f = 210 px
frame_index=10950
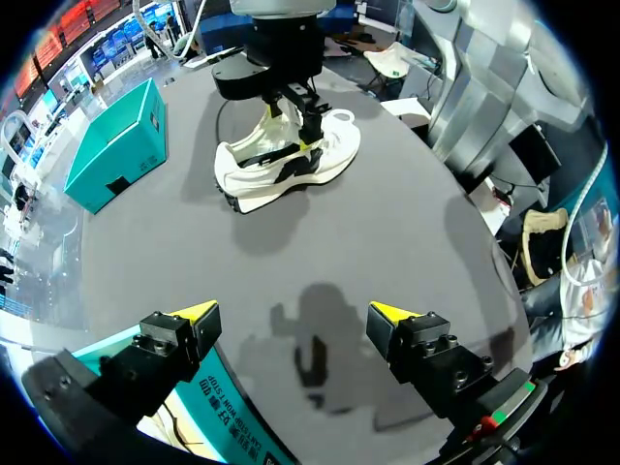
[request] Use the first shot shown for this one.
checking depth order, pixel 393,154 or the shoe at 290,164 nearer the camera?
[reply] shoe at 290,164
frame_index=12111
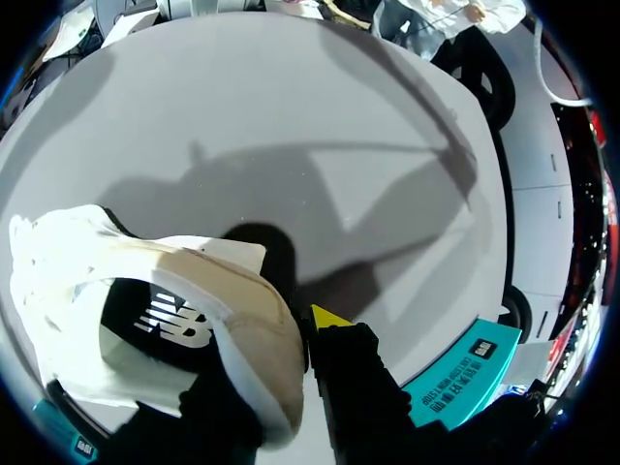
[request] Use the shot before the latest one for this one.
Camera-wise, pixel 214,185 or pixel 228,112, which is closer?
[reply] pixel 214,185
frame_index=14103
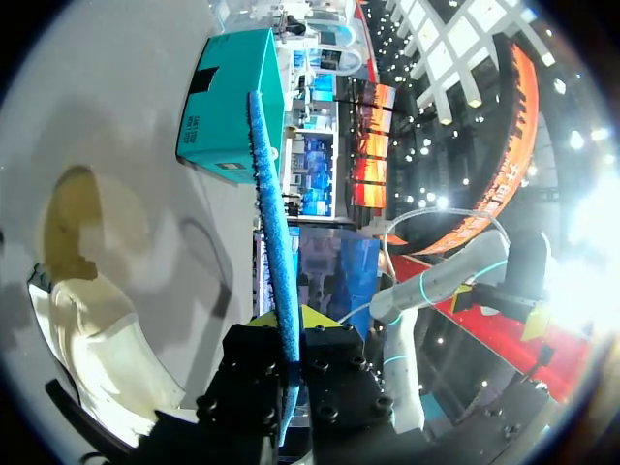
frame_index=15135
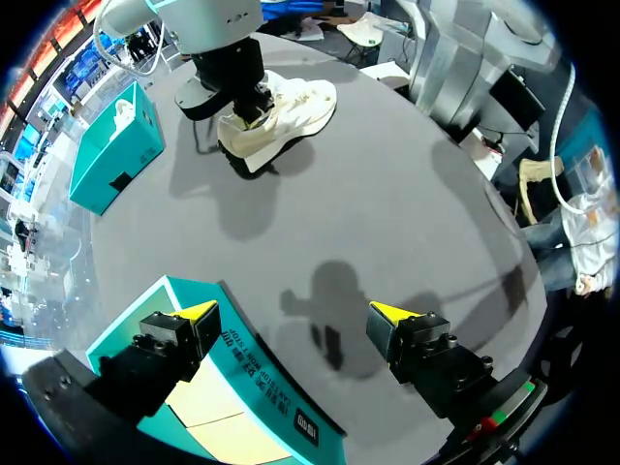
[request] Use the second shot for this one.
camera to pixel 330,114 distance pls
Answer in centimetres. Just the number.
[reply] 19.3
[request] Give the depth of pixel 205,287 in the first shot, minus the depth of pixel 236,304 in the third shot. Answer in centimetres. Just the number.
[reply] -37.1
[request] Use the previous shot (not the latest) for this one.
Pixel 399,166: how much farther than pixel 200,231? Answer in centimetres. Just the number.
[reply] 624.2
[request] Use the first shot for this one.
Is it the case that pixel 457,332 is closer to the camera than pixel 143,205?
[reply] Yes
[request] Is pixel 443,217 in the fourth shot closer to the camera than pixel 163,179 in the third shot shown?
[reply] No
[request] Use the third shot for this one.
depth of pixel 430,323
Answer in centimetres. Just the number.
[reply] 473.5
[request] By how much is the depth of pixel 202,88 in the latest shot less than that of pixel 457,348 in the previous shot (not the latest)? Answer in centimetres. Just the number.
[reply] 319.7
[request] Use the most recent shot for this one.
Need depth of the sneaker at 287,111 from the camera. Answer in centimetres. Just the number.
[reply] 31.6
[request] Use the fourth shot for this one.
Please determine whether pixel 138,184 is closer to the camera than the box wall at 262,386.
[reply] No
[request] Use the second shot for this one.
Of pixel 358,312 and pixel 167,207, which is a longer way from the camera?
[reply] pixel 358,312
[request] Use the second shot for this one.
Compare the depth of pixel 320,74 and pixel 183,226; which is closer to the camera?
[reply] pixel 183,226
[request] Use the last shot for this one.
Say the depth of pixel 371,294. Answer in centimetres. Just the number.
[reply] 30.1
